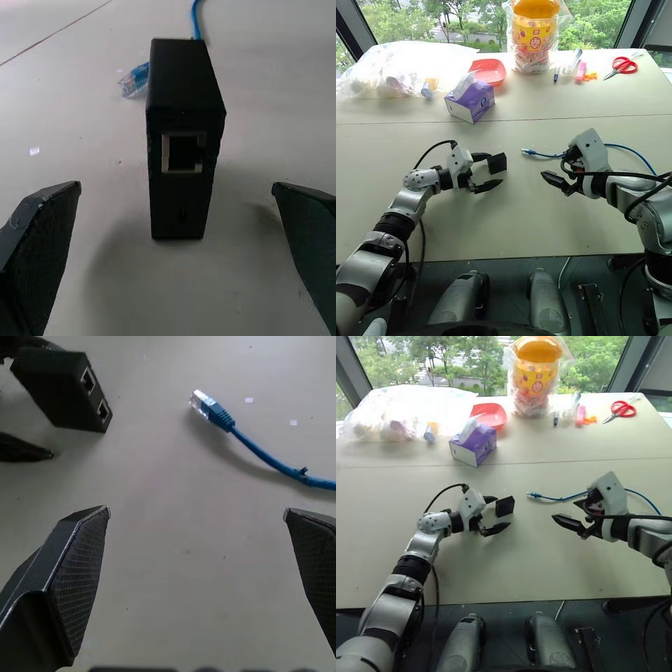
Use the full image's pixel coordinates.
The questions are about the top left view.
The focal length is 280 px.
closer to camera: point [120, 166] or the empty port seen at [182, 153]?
The empty port seen at [182, 153].

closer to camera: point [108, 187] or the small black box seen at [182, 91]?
The small black box seen at [182, 91].

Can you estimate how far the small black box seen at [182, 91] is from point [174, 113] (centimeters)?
0.9 centimeters.

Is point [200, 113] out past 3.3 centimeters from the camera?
Yes.

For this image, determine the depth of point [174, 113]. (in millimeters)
71 millimeters.

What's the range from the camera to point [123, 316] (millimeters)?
83 millimeters.

